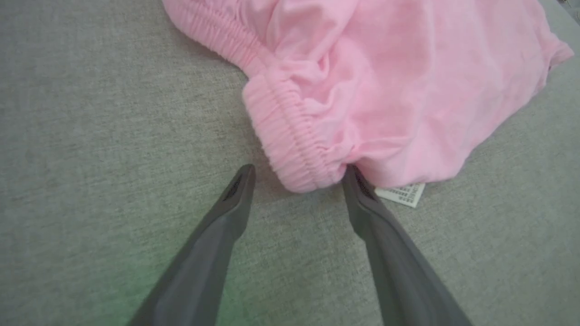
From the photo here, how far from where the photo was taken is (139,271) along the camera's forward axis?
3.36 inches

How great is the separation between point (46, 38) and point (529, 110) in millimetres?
337

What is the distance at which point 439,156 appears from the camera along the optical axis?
0.128 m

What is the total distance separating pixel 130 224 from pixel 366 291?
10.9cm

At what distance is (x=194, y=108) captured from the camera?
11.2 centimetres

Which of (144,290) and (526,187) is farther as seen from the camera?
(526,187)

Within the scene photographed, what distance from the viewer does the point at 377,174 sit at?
113 millimetres

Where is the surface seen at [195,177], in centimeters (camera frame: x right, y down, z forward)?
(-4.2, 1.0, 10.1)

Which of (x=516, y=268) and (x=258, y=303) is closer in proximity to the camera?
(x=258, y=303)

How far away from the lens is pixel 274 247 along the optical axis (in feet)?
0.325

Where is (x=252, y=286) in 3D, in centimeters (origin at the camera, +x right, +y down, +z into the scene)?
(-1.5, 5.6, 9.3)

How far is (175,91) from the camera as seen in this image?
0.113 metres

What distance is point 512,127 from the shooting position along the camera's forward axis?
16.2cm

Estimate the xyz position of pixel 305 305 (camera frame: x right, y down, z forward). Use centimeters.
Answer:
(0.8, 6.6, 9.5)

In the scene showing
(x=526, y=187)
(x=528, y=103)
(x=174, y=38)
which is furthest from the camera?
(x=528, y=103)

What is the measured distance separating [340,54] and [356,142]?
50 mm

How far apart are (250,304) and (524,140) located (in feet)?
0.728

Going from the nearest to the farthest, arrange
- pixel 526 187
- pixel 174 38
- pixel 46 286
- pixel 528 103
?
pixel 46 286 → pixel 174 38 → pixel 526 187 → pixel 528 103

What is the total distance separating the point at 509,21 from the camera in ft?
0.523

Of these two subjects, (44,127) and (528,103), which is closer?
(44,127)

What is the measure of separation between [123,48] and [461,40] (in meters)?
0.206

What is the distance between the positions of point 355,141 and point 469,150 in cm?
8.4

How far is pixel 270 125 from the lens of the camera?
0.091 meters
